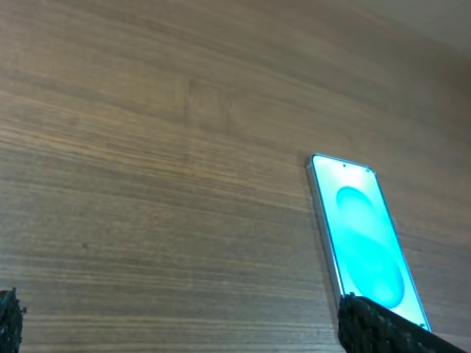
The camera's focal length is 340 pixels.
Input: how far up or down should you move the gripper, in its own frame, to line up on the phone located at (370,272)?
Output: down 0.085 m
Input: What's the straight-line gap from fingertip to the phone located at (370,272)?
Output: 0.195 m
